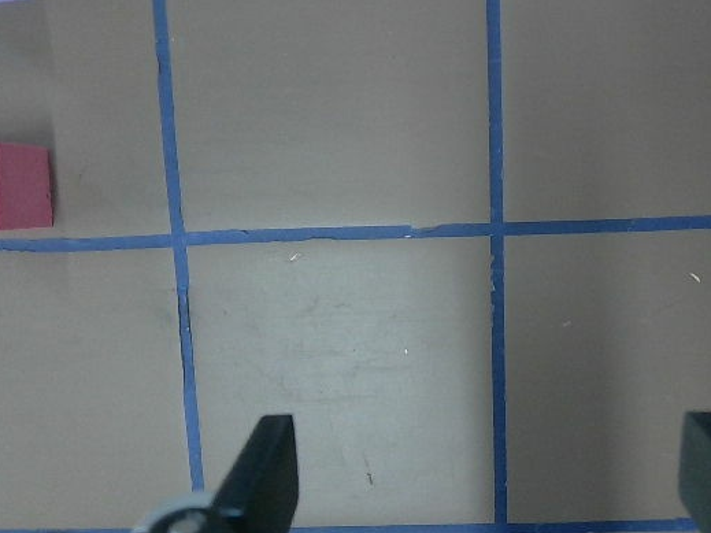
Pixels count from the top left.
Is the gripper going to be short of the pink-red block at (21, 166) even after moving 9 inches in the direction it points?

yes

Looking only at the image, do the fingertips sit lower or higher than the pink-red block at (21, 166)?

lower

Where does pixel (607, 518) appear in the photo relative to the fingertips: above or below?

below

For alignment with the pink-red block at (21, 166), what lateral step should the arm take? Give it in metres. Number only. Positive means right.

-0.316

